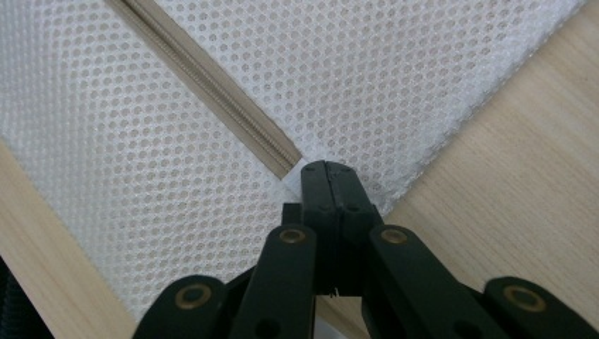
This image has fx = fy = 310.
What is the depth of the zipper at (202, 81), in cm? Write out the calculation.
Physical span ≈ 1.5 cm
Edge pixels: (192, 92), (220, 65)
Span in the image = √((220 − 192)² + (92 − 65)²) = 39 px
Depth = focal length × physical span ÷ span in the image = 310 × 1.5 ÷ 39 = 11.9 cm
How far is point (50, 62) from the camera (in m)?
0.135
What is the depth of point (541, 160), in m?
0.103
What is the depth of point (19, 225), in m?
0.132
